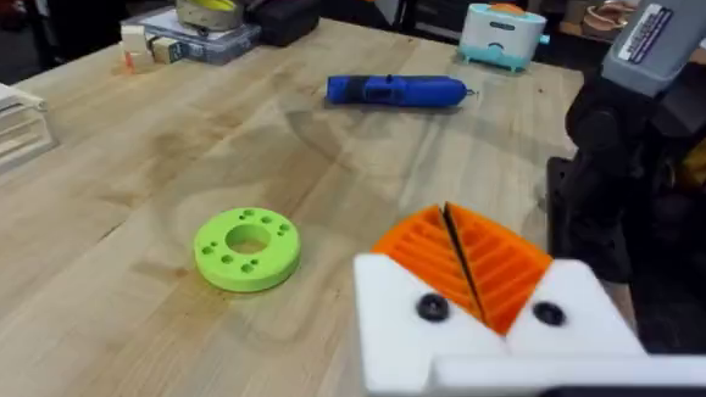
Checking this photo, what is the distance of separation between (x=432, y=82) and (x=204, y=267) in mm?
430

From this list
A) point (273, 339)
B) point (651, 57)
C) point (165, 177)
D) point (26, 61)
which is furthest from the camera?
point (26, 61)

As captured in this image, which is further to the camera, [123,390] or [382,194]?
[382,194]

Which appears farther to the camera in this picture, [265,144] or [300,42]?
[300,42]

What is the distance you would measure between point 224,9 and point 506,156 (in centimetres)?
52.9

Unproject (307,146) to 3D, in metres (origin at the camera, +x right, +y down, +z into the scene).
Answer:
(-0.055, -0.063, 0.539)

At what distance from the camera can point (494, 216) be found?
1.544 ft

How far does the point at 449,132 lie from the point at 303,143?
20.5 centimetres

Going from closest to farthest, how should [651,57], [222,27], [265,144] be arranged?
[651,57] < [265,144] < [222,27]

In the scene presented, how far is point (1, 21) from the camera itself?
302.8cm

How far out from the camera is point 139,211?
41.3 cm

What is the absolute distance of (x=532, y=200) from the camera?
1.654 feet

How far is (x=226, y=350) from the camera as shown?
1.016 feet

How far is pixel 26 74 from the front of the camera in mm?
2432

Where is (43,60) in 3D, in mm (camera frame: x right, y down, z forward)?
(-1702, -761, 2381)

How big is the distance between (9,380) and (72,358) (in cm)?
3.6

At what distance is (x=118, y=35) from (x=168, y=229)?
2393 mm

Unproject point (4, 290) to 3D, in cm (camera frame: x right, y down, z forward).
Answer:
(-26.3, 7.0, 32.5)

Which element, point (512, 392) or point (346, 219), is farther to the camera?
point (346, 219)

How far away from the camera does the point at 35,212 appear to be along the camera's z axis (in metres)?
0.395

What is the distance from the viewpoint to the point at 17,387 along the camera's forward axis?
0.889 ft

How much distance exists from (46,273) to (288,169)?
245mm

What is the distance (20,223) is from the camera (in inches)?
15.03
